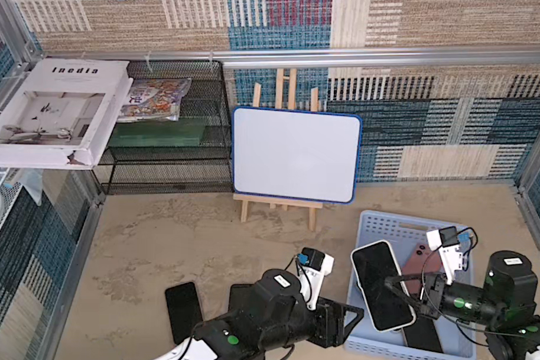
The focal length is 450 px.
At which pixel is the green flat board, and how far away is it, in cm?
(190, 132), 102.9 cm
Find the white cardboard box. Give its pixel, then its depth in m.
(64, 112), 0.766 m
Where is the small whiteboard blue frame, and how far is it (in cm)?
(311, 144), 139.2 cm
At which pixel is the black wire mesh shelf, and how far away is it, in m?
(191, 154), 1.170 m
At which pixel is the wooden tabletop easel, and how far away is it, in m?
(290, 75), 0.987 m
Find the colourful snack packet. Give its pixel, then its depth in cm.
(159, 100), 85.8 cm
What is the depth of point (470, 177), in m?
1.263
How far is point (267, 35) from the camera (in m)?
0.935
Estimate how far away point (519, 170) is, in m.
1.243
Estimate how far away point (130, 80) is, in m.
0.901
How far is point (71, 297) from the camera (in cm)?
102.3
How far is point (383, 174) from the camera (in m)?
1.253
